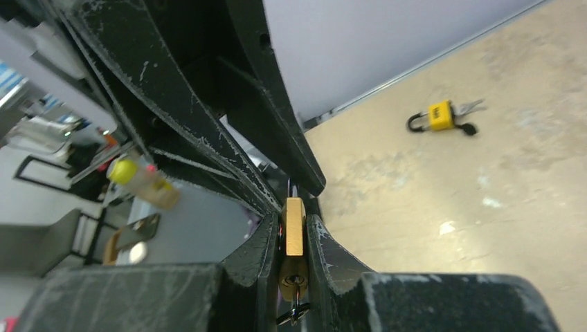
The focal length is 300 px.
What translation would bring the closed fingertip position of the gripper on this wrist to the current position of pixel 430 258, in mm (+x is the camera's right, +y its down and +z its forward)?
(185, 96, 267)

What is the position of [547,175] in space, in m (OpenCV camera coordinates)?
(0.332, 0.007, 0.397)

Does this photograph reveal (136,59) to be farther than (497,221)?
No

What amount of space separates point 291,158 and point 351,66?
0.578m

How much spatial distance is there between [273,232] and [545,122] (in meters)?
0.501

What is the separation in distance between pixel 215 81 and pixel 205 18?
32 mm

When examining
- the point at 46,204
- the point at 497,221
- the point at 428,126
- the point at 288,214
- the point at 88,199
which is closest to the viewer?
the point at 288,214

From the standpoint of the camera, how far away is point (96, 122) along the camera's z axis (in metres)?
0.906

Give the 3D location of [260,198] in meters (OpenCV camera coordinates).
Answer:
(-0.018, 0.013, 0.139)

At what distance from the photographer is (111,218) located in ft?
8.630

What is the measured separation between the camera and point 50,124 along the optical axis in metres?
1.258

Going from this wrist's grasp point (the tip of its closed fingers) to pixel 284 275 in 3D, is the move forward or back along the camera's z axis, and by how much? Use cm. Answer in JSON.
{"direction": "back", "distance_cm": 3.4}

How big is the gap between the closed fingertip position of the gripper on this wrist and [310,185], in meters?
0.023

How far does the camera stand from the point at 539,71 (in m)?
0.483

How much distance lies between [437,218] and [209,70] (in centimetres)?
40.2

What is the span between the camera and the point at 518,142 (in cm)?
43.9

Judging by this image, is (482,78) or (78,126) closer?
(482,78)

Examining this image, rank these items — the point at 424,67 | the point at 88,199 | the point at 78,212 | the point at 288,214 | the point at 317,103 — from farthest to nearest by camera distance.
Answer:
the point at 78,212, the point at 88,199, the point at 317,103, the point at 424,67, the point at 288,214

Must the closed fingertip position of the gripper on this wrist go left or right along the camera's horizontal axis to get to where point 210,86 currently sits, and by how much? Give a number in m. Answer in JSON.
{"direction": "left", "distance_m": 0.043}

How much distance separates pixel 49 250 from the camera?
1962 millimetres

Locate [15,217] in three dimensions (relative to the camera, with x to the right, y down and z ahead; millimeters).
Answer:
(-1977, 330, 2072)

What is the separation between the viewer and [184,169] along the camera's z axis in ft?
0.533

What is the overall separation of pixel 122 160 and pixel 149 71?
69.8 cm

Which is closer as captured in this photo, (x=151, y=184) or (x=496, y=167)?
(x=496, y=167)

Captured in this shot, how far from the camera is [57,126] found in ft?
4.165

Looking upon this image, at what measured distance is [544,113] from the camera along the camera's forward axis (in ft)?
1.448

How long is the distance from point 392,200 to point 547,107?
0.267 m
